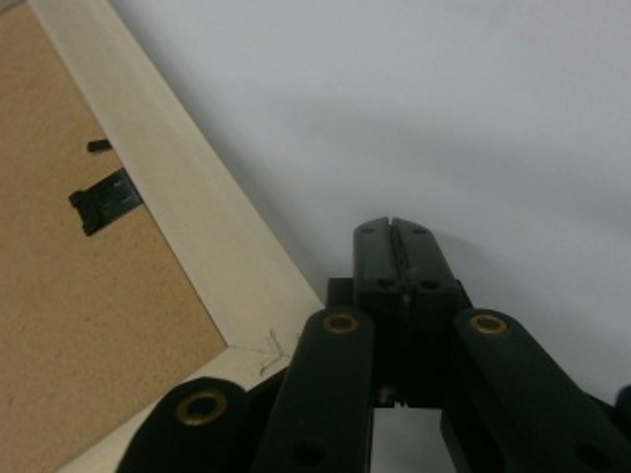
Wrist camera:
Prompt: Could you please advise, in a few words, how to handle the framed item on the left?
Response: Grip its edge gently and firmly.

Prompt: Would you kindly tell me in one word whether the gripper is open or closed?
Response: Closed

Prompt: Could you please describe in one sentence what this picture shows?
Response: A black gripper with its fingers together is over a pale surface, beside a brown panel with a light-coloured border and small black pieces on it.

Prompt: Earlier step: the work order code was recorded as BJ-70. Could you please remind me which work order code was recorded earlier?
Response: The recorded work order code was BJ-70.

Prompt: What's the distance to the small black clip at (105, 200) from the camera position? Roughly is fine. Tell me briefly.
Response: Estimated at 0.14 m.

